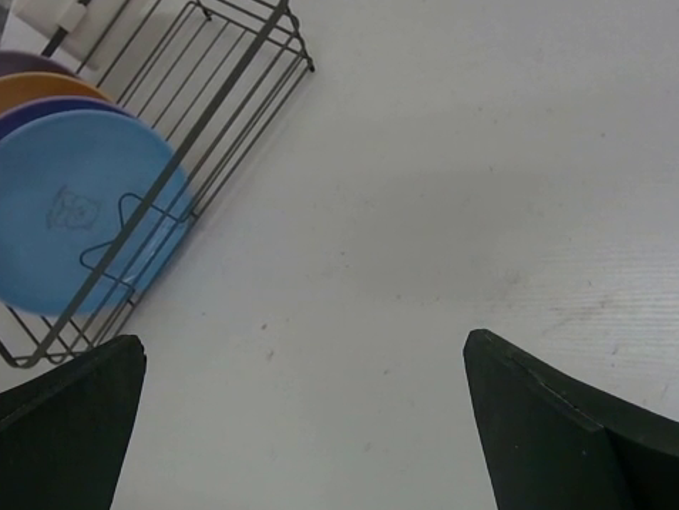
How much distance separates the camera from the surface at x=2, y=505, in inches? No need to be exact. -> Close to 3 in.
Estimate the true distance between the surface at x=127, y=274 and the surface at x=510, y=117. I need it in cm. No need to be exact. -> 37 cm or so.
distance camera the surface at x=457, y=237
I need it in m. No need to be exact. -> Its depth is about 0.46 m.
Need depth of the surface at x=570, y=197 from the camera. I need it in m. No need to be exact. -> Somewhere near 0.44 m.
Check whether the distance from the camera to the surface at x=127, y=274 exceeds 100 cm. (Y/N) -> N
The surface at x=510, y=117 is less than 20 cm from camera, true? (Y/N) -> N
